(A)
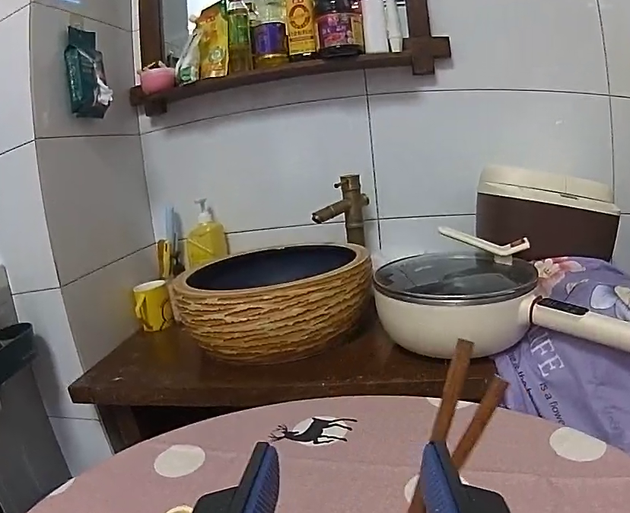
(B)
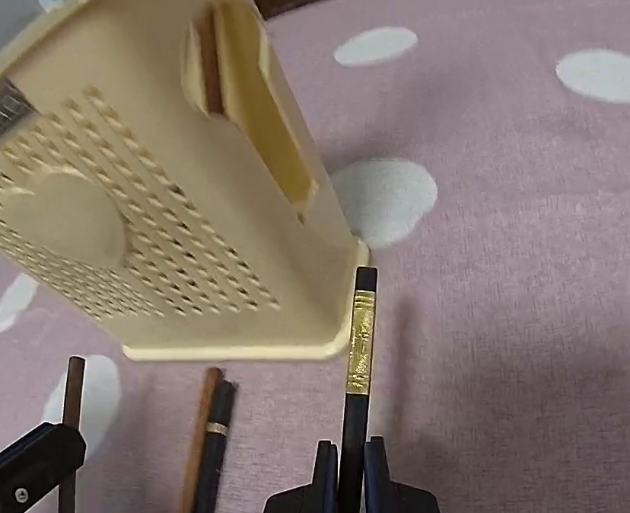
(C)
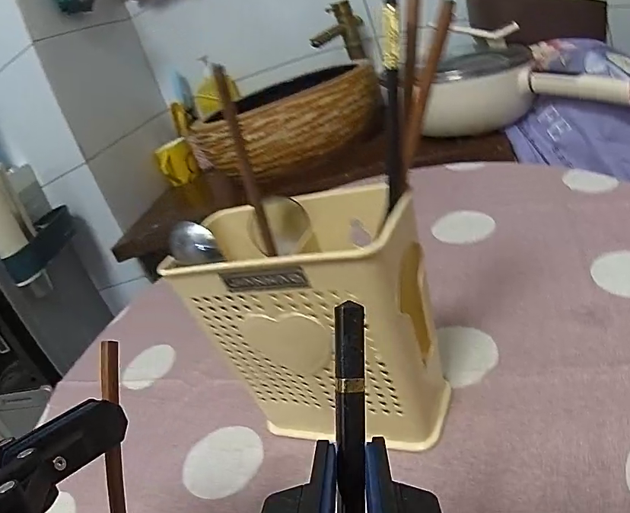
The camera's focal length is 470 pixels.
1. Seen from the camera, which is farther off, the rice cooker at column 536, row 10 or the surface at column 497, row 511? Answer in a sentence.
Seen from the camera, of the rice cooker at column 536, row 10 and the surface at column 497, row 511 the further one is the rice cooker at column 536, row 10.
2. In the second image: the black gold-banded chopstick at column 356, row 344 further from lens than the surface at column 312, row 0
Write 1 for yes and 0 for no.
0
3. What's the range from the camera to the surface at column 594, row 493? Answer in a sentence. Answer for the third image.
In camera coordinates, the surface at column 594, row 493 has a depth of 0.202 m.
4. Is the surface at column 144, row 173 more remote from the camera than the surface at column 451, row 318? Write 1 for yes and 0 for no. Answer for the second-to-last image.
0
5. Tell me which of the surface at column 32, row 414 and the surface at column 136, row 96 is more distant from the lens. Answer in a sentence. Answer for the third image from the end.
Between the surface at column 32, row 414 and the surface at column 136, row 96, the object deeper in the scene is the surface at column 136, row 96.
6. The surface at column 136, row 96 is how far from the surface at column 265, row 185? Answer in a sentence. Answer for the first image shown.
A straight line from the surface at column 265, row 185 to the surface at column 136, row 96 would be 0.413 m long.
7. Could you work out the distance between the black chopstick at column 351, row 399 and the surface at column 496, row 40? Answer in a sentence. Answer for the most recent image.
Measured point to point, the black chopstick at column 351, row 399 and the surface at column 496, row 40 are 0.797 m apart.
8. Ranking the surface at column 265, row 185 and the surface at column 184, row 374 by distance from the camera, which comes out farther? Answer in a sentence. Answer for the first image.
Of the surface at column 265, row 185 and the surface at column 184, row 374, the one with the larger depth is the surface at column 265, row 185.
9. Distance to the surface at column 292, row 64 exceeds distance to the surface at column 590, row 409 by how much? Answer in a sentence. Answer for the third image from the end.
Subtracting the depth of the surface at column 590, row 409 from that of the surface at column 292, row 64 gives 0.404 m.
